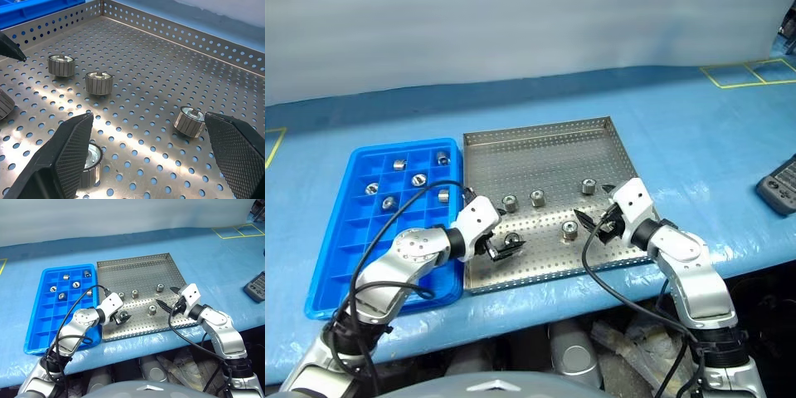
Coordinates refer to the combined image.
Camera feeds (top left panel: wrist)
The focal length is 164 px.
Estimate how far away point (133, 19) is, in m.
0.424
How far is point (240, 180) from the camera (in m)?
0.069
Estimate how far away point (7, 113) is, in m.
0.193
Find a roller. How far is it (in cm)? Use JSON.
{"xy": [189, 121], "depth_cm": 19.3}
